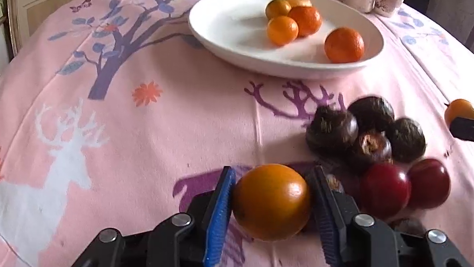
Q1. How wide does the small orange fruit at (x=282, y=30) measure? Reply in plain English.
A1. roughly 0.04m

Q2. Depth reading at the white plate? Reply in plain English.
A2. That's 0.33m.

